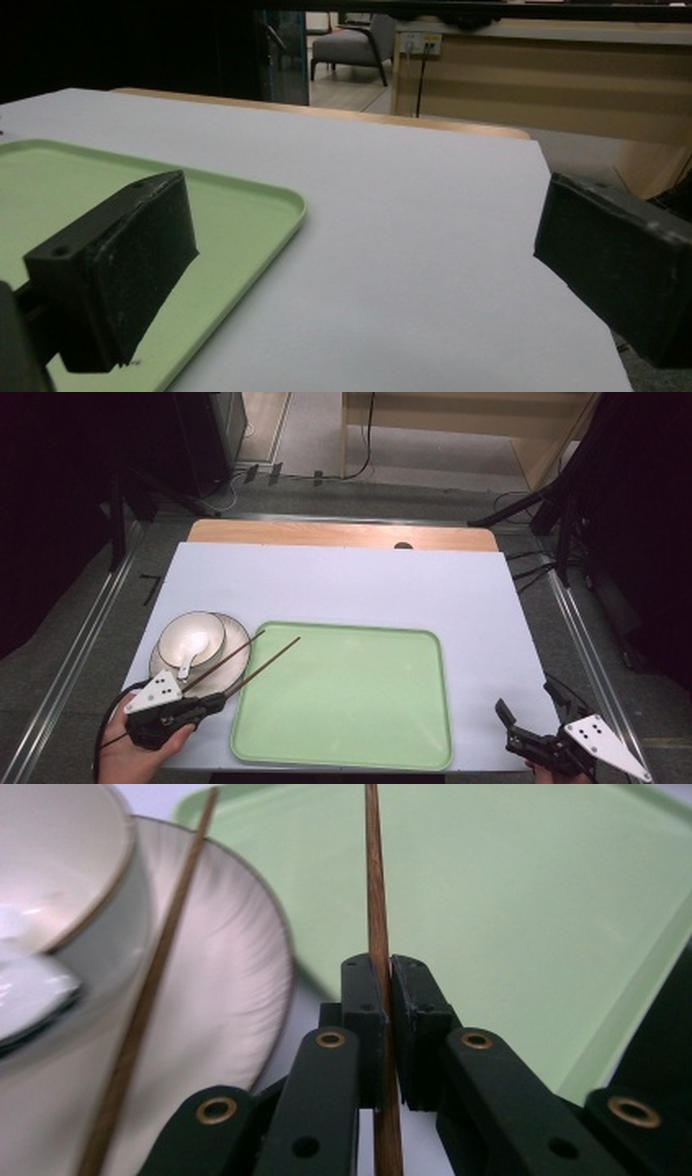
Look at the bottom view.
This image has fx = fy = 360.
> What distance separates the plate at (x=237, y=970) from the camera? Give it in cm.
The camera is 16 centimeters from the plate at (x=237, y=970).
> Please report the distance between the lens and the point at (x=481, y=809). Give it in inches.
Its depth is about 11 inches.
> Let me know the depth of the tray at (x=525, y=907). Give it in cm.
Somewhere near 23 centimeters.
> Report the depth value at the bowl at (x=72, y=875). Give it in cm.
Depth: 14 centimeters.
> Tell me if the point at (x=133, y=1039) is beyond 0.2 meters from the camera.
No
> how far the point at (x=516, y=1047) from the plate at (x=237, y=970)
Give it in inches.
roughly 5 inches
